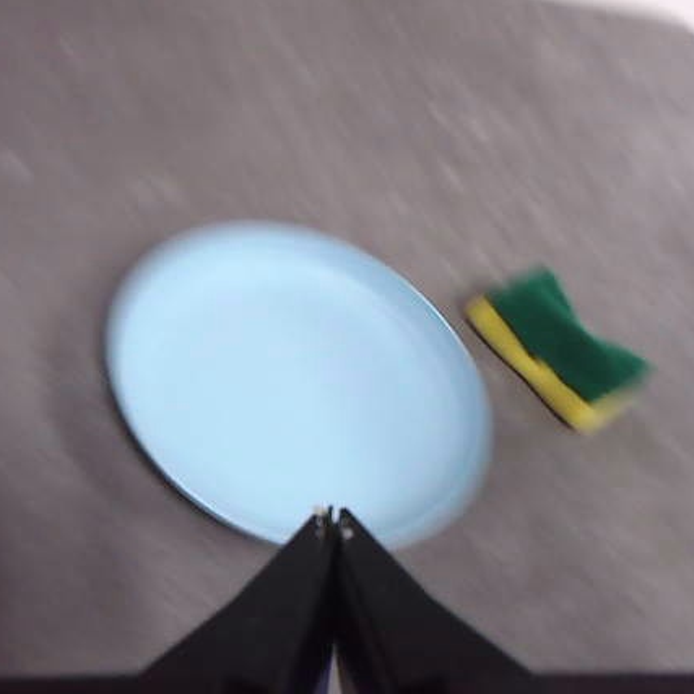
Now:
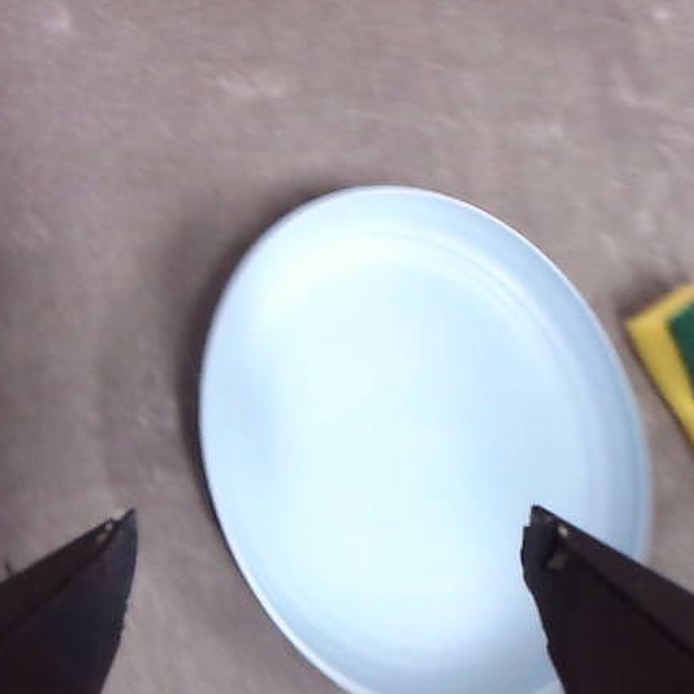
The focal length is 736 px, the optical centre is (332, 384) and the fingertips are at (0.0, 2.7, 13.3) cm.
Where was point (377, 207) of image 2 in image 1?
[244, 244]
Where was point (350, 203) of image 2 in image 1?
[220, 243]
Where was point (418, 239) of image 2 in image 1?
[282, 265]
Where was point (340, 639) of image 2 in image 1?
[243, 512]
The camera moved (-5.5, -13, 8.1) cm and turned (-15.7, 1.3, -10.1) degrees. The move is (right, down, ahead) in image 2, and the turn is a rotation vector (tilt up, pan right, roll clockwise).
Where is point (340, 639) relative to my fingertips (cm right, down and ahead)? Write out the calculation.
Same point in image 1: (243, 512)
Lens distortion: small
Without the rotation = (243, 512) rotated by (15.7, -1.3, 10.1) degrees = (223, 291)
Shift in y = 291 - 639 = -348 px
Pixels from centre = 291 - 384 = -93 px
Depth = (focal length · move down - pixels from centre · move ahead) / shift = (736 · (-13) - (-93) · 8.1) / (-348) = (-9568 - (-753.3)) / (-348) = -8814.7 / (-348) = 25.3 cm
Right of the camera = (x - centre x) · depth / focal length = (340 - 332) · 25.3 / 736 = 0.3 cm
Down from the camera = (y - centre y) · depth / focal length = (639 - 384) · 25.3 / 736 = 8.8 cm
Offset = (right, down, depth) - fingertips = (0.3, 8.8, 25.3) - (0.0, 2.7, 13.3) = (0.3, 6.1, 12.0) cm
Between the fingers? no
